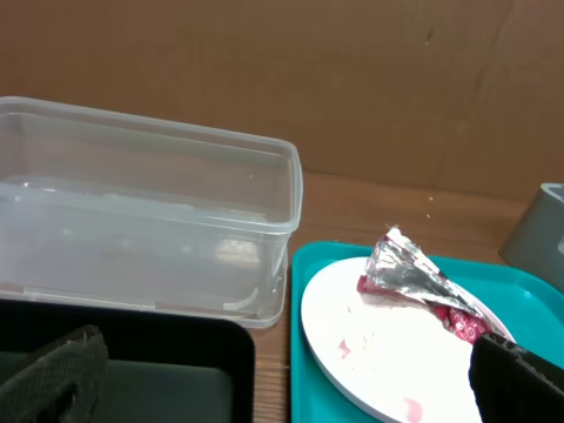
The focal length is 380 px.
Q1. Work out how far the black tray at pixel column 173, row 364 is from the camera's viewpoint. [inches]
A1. about 11 inches

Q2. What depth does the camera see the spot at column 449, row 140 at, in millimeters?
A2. about 607 millimeters

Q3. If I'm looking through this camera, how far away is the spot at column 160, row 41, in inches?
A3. about 20 inches

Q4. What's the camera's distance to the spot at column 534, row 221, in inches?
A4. about 18 inches

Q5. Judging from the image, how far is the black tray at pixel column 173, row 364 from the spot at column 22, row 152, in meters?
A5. about 0.31 meters

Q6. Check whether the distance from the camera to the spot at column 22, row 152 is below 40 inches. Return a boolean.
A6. true

